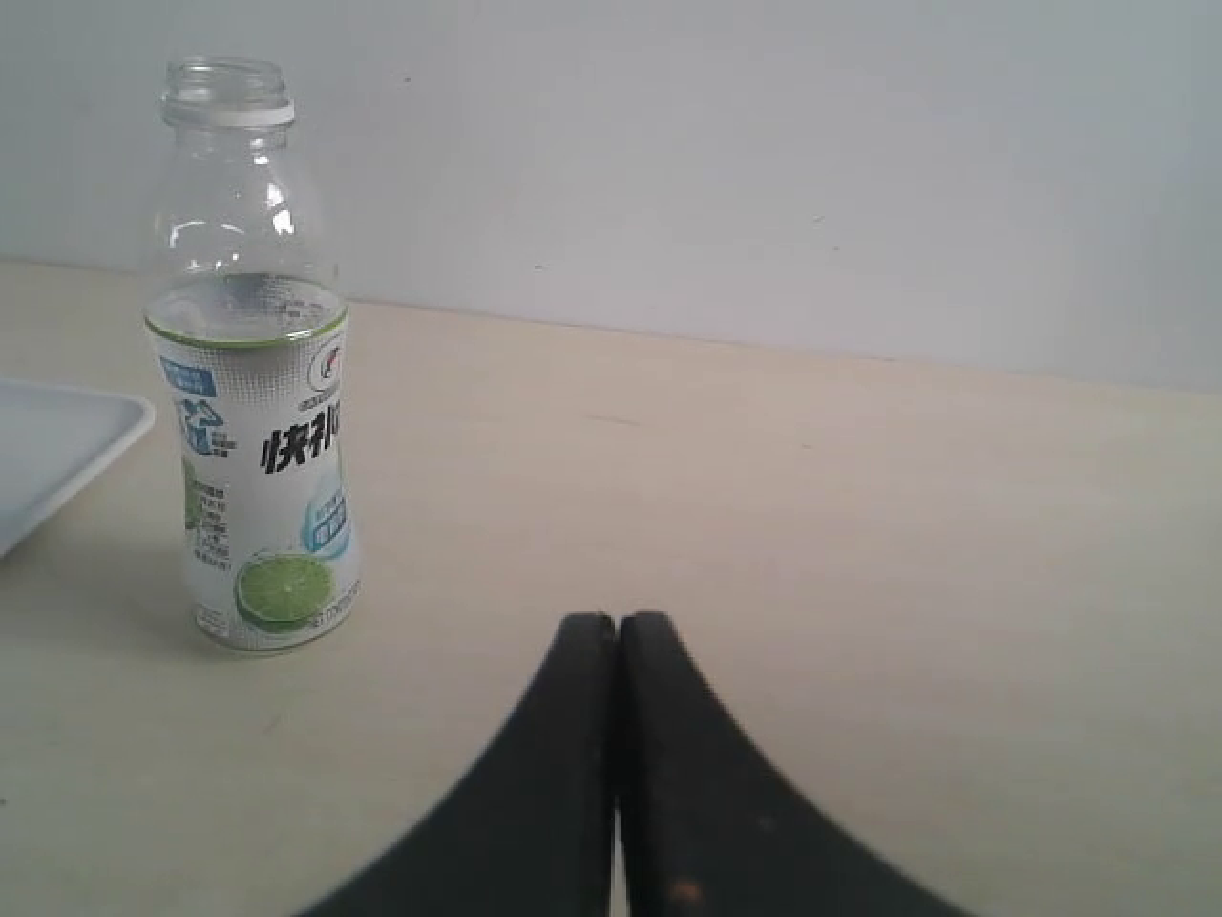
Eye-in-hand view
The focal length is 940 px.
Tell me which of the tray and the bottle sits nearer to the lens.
The bottle.

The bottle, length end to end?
22.5 centimetres.

